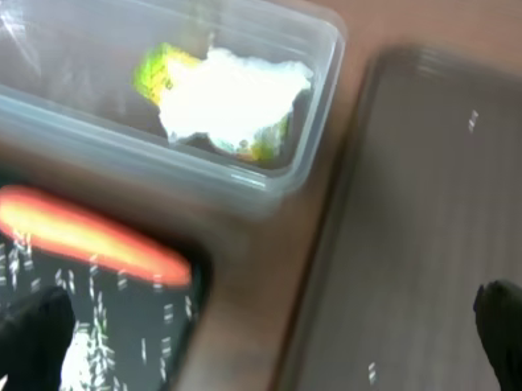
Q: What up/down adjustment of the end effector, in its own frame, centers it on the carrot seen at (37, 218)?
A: Down 9.0 centimeters.
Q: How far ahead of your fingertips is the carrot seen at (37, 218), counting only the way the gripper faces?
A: Approx. 16.4 centimeters.
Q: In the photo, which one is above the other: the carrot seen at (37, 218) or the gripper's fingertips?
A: The carrot seen at (37, 218).
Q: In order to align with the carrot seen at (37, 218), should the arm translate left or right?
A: Left.
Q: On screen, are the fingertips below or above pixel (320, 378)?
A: Above.
